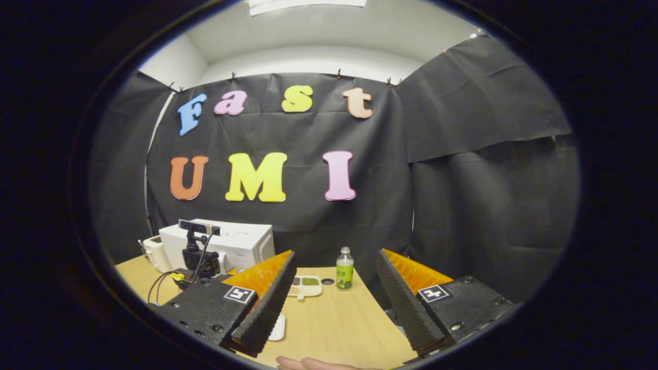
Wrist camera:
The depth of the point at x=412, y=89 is 81.8 centimeters.
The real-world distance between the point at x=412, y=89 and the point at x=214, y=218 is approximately 155.2 centimeters.
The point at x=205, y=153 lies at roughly 75.6 centimeters from the camera.
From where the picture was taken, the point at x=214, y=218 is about 76.2 centimeters away.
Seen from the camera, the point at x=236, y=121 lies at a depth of 81.0 centimeters.
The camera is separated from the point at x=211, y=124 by 75.8 centimeters.
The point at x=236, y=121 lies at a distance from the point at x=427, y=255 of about 140.8 centimeters.
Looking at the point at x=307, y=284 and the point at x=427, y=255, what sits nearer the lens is the point at x=307, y=284.
